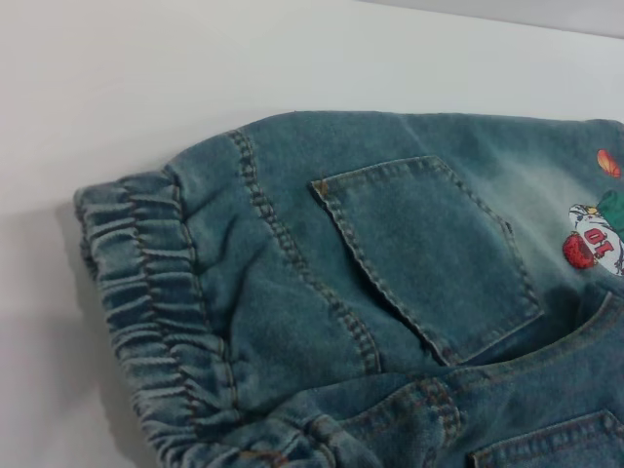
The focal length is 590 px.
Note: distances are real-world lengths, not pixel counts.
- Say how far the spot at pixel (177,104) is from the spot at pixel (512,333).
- About 22.1cm, straight-line.
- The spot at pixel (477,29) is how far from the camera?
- The camera is 52.7cm from the spot at pixel (477,29).
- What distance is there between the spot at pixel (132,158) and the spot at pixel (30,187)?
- My estimate is 4.9cm.
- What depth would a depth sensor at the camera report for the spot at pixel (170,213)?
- I'd say 25.0cm.
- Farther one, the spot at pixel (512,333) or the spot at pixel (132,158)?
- The spot at pixel (512,333) is further away.
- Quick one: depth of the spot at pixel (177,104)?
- Somewhere near 31.7cm.
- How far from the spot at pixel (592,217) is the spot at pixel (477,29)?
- The distance is about 19.7cm.
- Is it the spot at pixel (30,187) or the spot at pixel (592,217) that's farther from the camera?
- The more distant is the spot at pixel (592,217).
